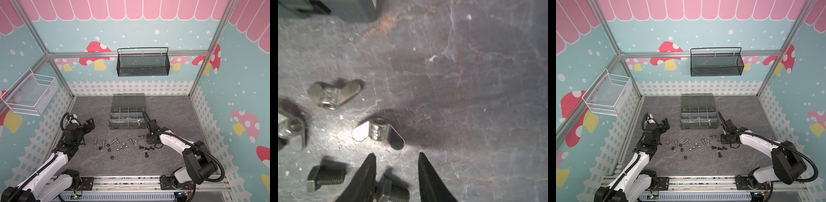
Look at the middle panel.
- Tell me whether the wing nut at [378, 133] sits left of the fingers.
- Yes
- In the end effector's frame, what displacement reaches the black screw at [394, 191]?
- Left 2 mm, down 49 mm, forward 2 mm
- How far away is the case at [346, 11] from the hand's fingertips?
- Roughly 118 mm
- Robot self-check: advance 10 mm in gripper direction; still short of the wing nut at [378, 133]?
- Yes
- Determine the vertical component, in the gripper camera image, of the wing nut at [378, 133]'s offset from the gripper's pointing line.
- Up 9 mm
